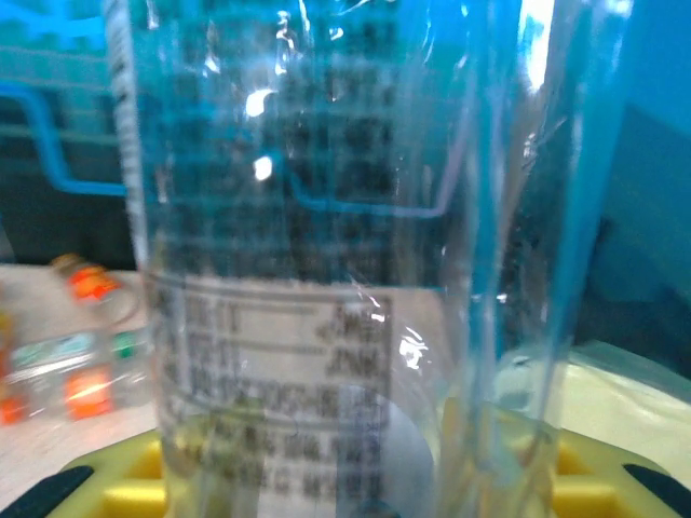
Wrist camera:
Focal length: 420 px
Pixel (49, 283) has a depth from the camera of 66 cm.
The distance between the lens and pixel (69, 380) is 48 cm.
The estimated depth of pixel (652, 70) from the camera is 41 cm.
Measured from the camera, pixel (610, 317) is 44 cm away.
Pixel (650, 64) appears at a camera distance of 41 cm.
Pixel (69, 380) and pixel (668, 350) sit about 62 cm from each other.
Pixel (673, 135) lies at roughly 38 cm from the camera.
